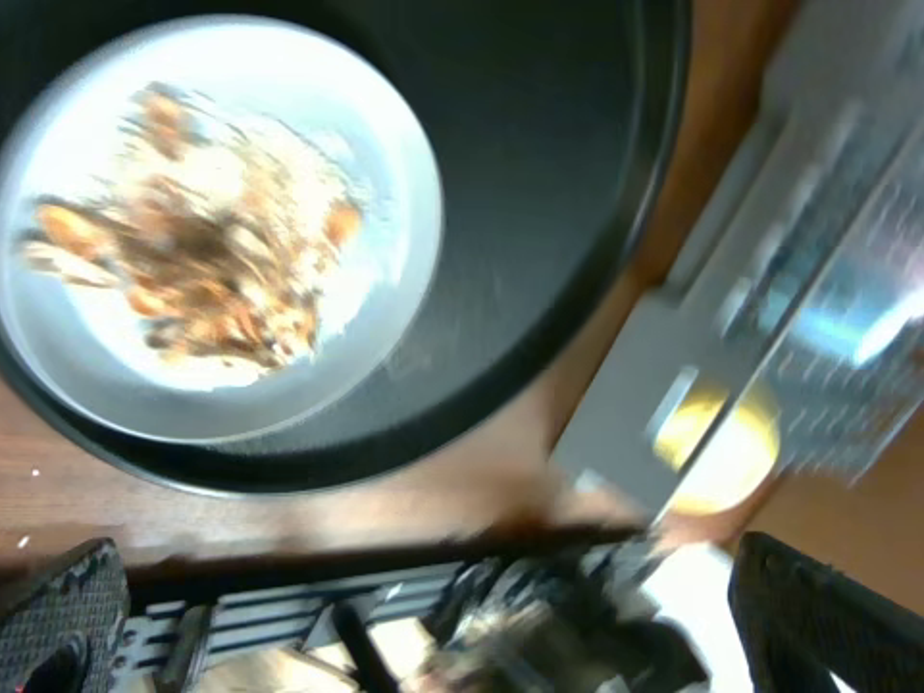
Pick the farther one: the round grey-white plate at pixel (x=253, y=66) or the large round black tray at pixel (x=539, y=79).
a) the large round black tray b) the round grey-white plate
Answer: a)
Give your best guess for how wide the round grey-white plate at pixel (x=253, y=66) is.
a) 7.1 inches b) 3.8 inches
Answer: a)
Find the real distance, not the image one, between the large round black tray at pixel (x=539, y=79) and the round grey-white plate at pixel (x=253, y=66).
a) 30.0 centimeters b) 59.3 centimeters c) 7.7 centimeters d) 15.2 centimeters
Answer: d)
